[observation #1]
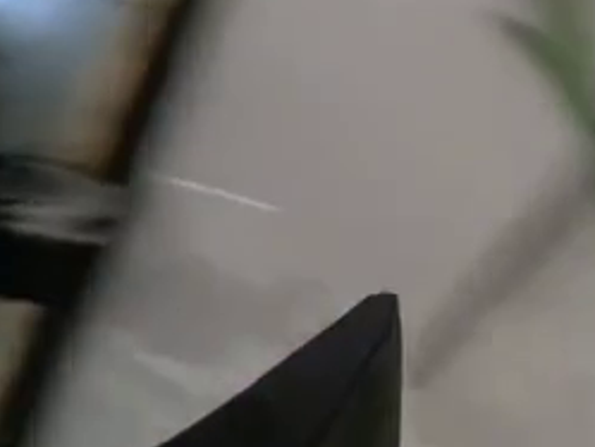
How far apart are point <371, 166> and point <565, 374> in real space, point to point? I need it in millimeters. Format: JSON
{"result_mm": 189}
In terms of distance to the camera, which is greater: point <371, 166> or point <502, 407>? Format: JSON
{"result": "point <371, 166>"}
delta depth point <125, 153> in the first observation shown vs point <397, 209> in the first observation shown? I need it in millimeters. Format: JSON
{"result_mm": 250}
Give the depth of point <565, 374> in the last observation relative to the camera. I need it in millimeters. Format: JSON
{"result_mm": 336}
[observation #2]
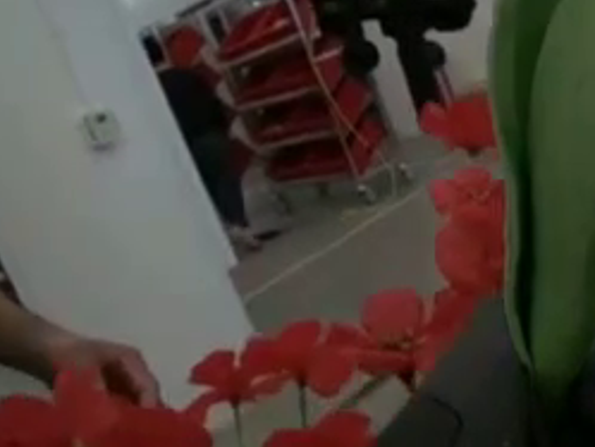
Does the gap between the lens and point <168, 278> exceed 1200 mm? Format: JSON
{"result": true}
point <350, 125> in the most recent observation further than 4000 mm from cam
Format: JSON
{"result": true}
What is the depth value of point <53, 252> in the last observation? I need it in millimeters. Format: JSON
{"result_mm": 2730}
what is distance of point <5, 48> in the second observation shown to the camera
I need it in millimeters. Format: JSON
{"result_mm": 2559}
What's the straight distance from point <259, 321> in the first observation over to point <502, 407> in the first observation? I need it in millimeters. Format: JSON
{"result_mm": 198}
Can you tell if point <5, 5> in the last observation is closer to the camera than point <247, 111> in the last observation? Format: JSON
{"result": true}
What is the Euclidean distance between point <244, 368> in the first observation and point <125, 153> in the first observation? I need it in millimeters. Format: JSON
{"result_mm": 265}
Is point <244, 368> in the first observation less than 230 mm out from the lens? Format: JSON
{"result": false}
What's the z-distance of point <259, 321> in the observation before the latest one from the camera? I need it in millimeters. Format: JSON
{"result_mm": 513}
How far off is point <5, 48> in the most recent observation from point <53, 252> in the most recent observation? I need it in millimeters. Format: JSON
{"result_mm": 652}
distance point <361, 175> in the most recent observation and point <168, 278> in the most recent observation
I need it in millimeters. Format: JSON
{"result_mm": 2712}
